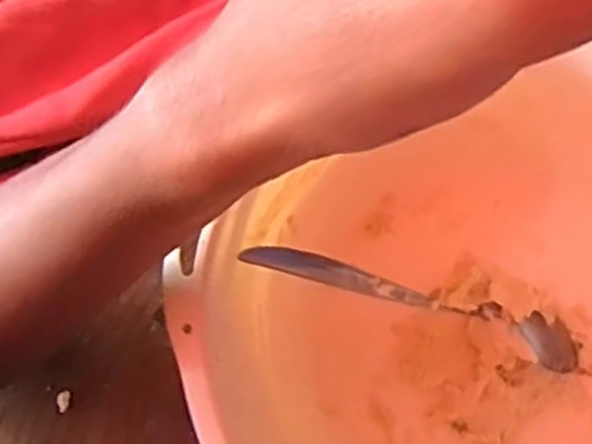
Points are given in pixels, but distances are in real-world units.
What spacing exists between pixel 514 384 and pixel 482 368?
1.6cm

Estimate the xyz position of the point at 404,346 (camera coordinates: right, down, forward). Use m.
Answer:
(0.053, 0.060, 0.373)

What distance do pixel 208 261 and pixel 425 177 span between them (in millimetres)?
149

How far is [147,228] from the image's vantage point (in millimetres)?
199

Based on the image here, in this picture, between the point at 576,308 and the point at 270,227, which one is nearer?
the point at 270,227

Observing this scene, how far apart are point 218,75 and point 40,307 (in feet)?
0.422

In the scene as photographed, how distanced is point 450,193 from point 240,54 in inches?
10.50

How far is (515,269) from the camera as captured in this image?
0.389 metres

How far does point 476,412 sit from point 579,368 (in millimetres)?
55

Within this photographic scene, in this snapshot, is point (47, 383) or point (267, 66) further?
point (47, 383)

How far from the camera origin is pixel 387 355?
1.229ft

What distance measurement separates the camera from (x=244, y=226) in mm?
311

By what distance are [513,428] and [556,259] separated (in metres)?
0.087

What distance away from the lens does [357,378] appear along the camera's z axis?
0.374 metres

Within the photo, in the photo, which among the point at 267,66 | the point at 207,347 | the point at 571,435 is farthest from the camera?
the point at 571,435

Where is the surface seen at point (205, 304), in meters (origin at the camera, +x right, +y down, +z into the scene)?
(-0.034, 0.031, 0.291)

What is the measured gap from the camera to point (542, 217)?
1.276 ft

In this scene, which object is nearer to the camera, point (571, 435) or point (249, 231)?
point (249, 231)

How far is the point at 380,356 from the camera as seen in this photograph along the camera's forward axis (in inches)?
14.77

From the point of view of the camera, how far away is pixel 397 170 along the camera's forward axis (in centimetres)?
39.5

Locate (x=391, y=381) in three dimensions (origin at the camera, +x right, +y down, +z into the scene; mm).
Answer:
(46, 77, 373)

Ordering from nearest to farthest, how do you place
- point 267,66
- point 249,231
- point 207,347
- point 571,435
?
point 267,66 < point 207,347 < point 249,231 < point 571,435

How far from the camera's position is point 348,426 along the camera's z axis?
0.371 meters
